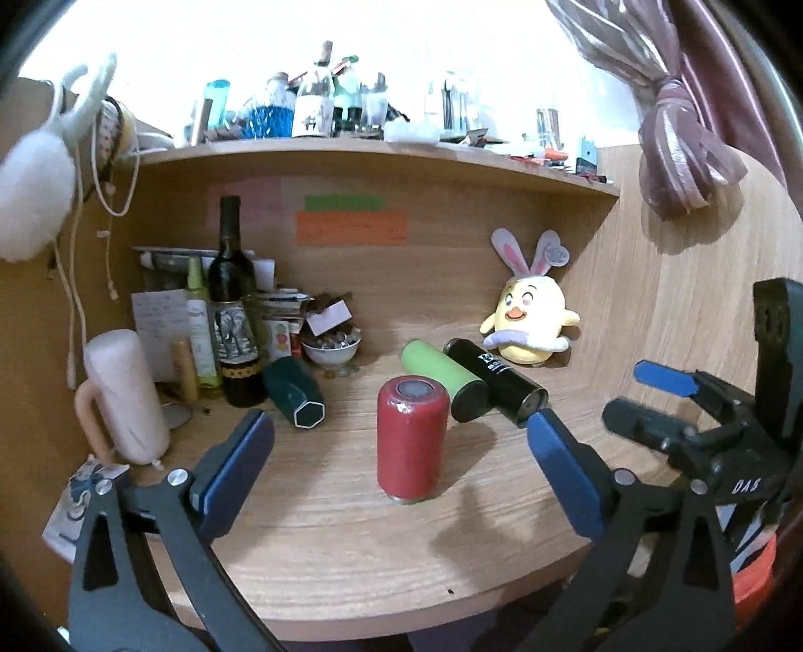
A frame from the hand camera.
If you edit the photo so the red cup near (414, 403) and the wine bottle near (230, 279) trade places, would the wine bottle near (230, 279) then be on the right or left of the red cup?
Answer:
right
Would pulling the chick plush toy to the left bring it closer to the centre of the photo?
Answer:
yes
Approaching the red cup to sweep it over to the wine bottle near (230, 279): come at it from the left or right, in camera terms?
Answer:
right
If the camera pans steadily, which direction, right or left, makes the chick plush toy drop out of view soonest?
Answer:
left
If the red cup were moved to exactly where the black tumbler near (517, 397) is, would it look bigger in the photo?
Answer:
no
